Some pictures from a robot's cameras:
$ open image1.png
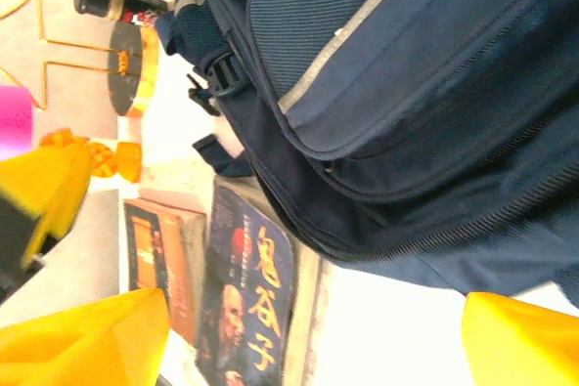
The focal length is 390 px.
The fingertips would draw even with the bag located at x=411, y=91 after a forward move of 86 millimeters.
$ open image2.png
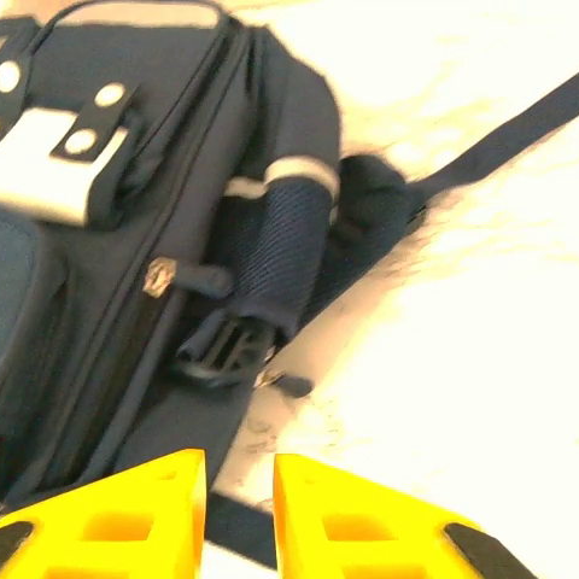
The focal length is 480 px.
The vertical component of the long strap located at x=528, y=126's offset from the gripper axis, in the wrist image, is 43 millimeters up.
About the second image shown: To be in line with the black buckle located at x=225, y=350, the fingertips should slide 7 millimeters left.
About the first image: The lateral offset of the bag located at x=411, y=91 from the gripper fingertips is 39 millimeters right.
